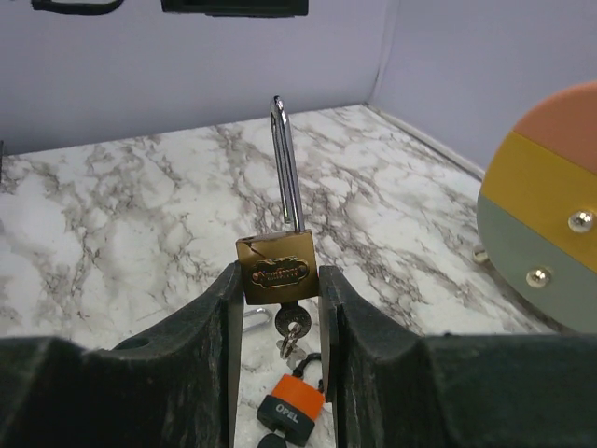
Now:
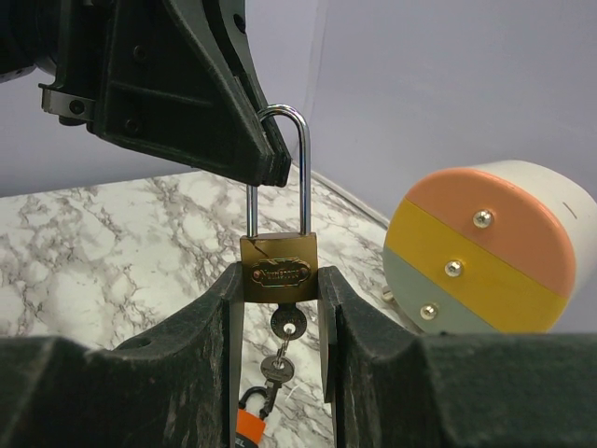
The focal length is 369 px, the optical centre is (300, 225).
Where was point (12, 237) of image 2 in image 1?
[78, 185]
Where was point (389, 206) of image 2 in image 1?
[483, 153]
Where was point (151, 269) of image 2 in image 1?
[209, 218]
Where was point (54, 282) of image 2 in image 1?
[112, 229]
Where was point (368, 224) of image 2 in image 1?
[457, 174]
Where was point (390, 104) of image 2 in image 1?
[491, 21]
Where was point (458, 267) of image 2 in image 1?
[589, 219]
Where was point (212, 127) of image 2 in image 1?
moved
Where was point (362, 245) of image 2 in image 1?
[449, 198]
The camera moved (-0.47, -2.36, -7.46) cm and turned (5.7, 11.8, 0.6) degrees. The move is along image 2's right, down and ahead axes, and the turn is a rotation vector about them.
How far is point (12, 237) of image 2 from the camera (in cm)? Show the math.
Same point in image 1: (78, 185)
Lens distortion: small
Without the rotation = (78, 185) rotated by (-5.7, -11.8, -0.6) degrees = (-40, 222)
Parallax in x = -40 - 12 = -52 px
Pixels from centre = -40 - 300 = -340 px
Depth = (focal length * move right - pixels from centre * move ahead) / parallax = (369 * (-0.47) - (-340) * (-7.46)) / (-52) = (-173.43 - 2536.4) / (-52) = -2709.83 / (-52) = 52.1 cm
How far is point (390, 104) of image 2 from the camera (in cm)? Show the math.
Same point in image 1: (491, 21)
Lens distortion: small
Without the rotation = (491, 21) rotated by (-5.7, -11.8, -0.6) degrees = (395, 78)
Parallax in y = 78 - 104 = -26 px
Pixels from centre = 78 - 225 = -147 px
Depth = (focal length * move down - pixels from centre * move ahead) / parallax = (369 * (-2.36) - (-147) * (-7.46)) / (-26) = (-870.84 - 1096.62) / (-26) = -1967.46 / (-26) = 75.7 cm
